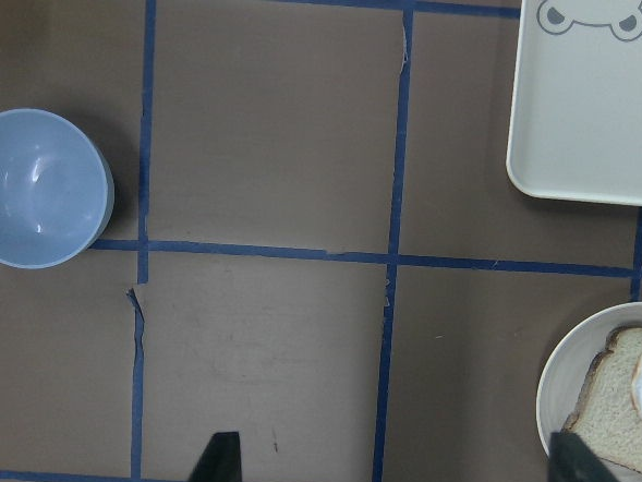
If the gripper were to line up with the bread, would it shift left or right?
right
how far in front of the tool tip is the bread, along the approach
around 314 millimetres
